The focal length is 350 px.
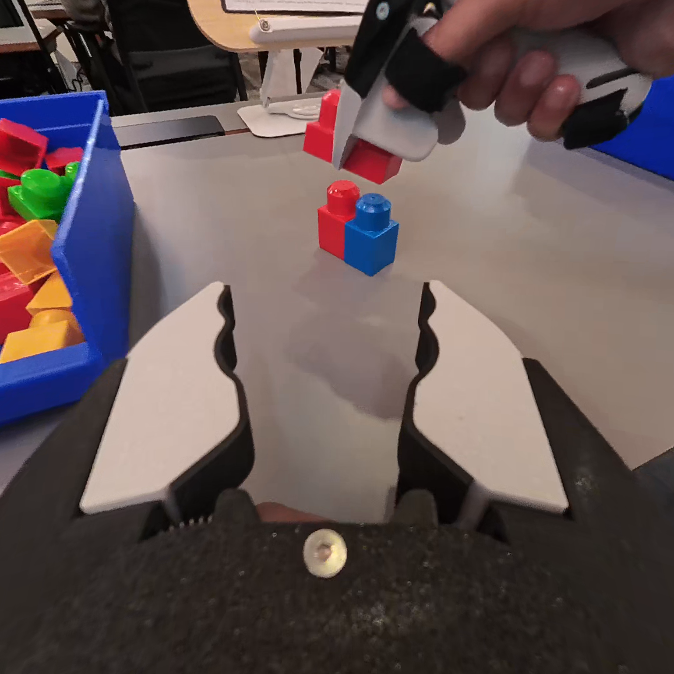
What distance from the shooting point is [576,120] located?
15.6 centimetres

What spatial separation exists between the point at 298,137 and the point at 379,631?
569mm

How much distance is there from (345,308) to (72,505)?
214mm

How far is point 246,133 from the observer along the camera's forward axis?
0.515 meters

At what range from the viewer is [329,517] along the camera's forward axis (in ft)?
0.563

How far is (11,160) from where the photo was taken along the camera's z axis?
27.5 centimetres

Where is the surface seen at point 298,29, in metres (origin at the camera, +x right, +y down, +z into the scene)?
(-0.048, -0.373, 0.391)

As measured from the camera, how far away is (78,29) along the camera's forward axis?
1.246 m

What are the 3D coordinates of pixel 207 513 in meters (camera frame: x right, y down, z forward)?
(-0.026, 0.034, 0.072)

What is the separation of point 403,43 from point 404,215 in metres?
0.202

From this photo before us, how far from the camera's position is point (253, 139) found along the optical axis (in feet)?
1.631

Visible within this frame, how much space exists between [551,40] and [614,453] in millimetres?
176

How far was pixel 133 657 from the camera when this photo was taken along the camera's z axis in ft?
0.142

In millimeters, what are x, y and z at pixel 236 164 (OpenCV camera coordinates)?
(-132, -228, 436)

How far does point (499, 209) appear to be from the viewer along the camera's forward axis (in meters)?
0.357

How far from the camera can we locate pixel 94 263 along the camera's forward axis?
182 millimetres

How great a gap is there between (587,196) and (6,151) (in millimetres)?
551
